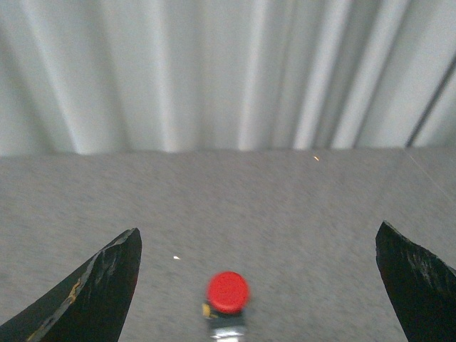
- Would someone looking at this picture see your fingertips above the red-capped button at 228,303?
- yes
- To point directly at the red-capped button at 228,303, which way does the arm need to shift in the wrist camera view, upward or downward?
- down
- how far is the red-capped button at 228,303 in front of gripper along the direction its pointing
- 7.9 centimetres
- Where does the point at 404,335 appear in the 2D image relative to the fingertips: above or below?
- below
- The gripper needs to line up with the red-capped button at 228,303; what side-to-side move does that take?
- left: 1.0 centimetres
